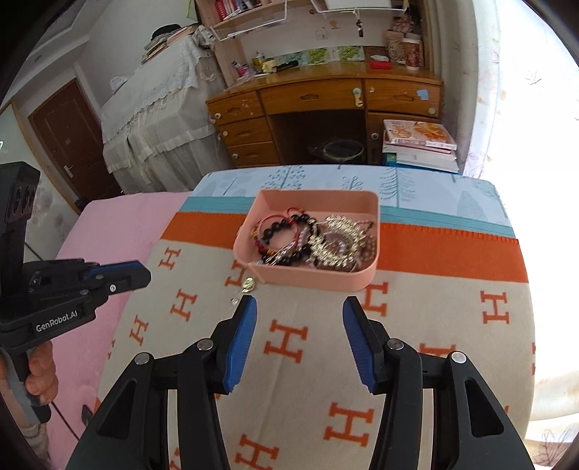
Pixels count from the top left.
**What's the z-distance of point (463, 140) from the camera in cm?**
57 centimeters

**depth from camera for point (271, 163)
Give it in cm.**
126 centimeters

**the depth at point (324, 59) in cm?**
102 centimeters

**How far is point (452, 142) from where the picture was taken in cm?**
56 centimeters

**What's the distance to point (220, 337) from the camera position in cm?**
8 centimeters

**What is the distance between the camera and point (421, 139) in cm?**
59 centimeters

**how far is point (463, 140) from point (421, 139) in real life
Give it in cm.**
20 centimeters

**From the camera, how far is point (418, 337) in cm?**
21 centimeters

